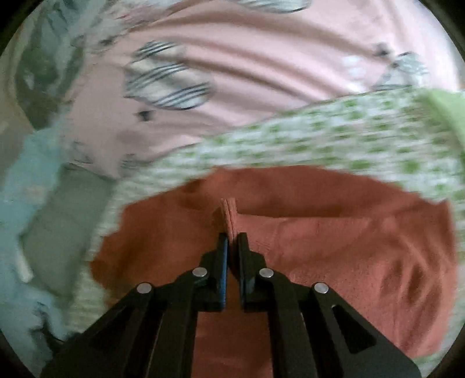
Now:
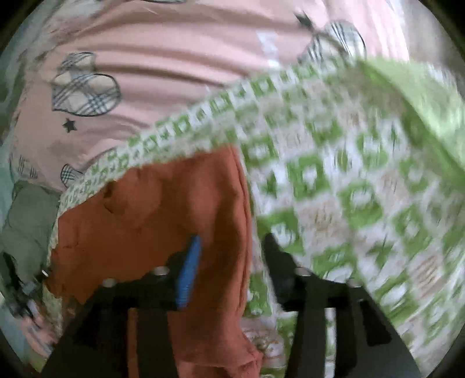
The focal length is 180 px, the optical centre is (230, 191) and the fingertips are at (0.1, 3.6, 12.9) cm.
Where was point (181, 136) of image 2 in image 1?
[275, 144]
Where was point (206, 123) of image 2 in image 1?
[300, 135]
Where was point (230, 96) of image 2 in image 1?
[321, 113]
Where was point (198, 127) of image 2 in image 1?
[292, 138]
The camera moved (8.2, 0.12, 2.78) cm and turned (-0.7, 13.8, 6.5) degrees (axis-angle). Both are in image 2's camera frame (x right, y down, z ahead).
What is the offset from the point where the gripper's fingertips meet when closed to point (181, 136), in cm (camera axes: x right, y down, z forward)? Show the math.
Same point in image 1: (275, 144)
Lens distortion: too large to triangulate
Estimated depth ≈ 30.1 cm
Right of the camera ≈ -8.7 cm
Down from the camera ≈ -9.9 cm
Offset = (right, down, depth) - fingertips = (-8.7, -9.9, 30.1) - (0.1, 3.6, 12.9) = (-8.8, -13.5, 17.2) cm
Between the fingers? no
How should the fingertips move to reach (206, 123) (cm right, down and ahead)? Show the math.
Same point in image 1: (300, 135)
Lens distortion: too large to triangulate
Estimated depth ≈ 28.7 cm
Right of the camera ≈ -4.2 cm
Down from the camera ≈ -11.7 cm
Offset = (right, down, depth) - fingertips = (-4.2, -11.7, 28.7) - (0.1, 3.6, 12.9) = (-4.3, -15.3, 15.8) cm
Between the fingers? no
